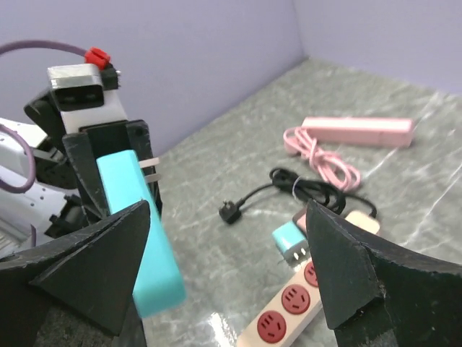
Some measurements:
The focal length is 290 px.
> If you slide a sheet of paper up over the printed photo from its bottom edge, which of the teal charger plug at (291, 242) or the beige power strip gets hidden first?
The beige power strip
> I want to add a text label beside the teal charger plug on its side away from the gripper. Should it go to the right or left of the teal charger plug?
Right
